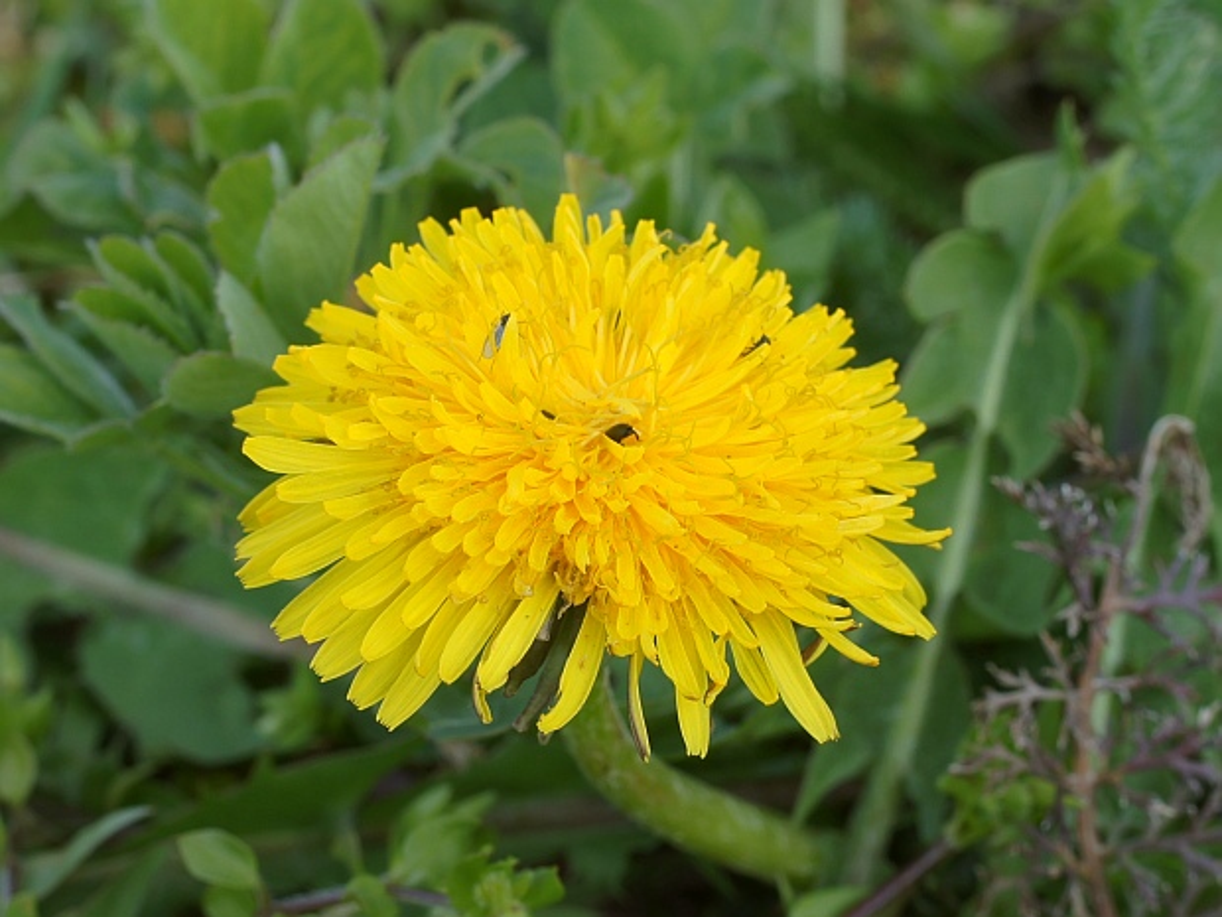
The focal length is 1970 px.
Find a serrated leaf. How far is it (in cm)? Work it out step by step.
Location: (316, 237)
Opposite edges: (276, 326), (363, 139)
Apparent size = sqrt((363 - 276)^2 + (326 - 139)^2) = 206 px
True size: about 1.3 cm
Distance from the camera = focal length * true size / apparent size = 1970 * 1.3 / 206 = 12.4 cm
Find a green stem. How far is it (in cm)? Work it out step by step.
Location: (684, 801)
Opposite edges: (564, 728), (809, 878)
Apparent size = sqrt((809 - 564)^2 + (878 - 728)^2) = 287 px
True size: about 1.9 cm
Distance from the camera = focal length * true size / apparent size = 1970 * 1.9 / 287 = 13.0 cm
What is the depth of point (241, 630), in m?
0.156
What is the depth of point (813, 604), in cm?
10.8
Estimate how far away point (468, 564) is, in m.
0.107
